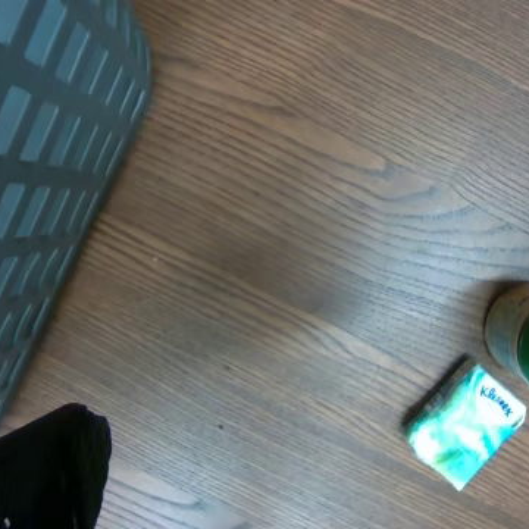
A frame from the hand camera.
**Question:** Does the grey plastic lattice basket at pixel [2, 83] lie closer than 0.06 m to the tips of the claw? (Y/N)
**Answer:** N

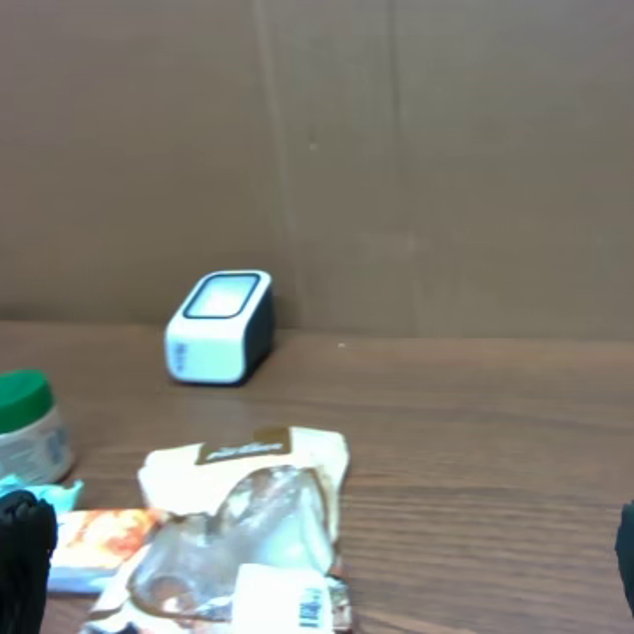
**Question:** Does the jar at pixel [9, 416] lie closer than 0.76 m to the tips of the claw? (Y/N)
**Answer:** Y

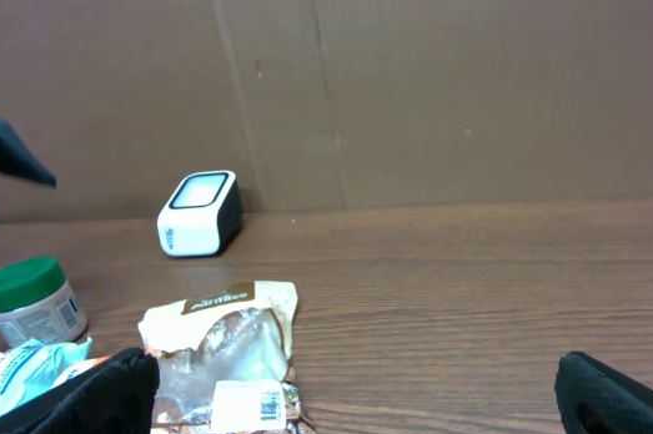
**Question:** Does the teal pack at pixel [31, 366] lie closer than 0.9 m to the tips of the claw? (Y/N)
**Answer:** Y

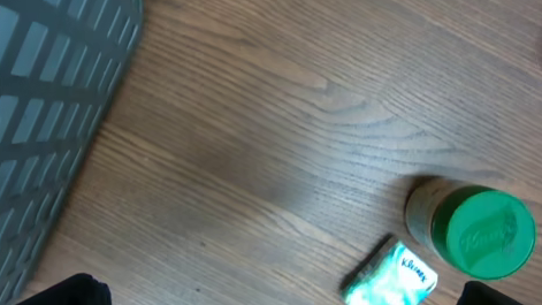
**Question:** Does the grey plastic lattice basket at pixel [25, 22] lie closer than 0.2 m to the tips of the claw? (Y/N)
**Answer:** Y

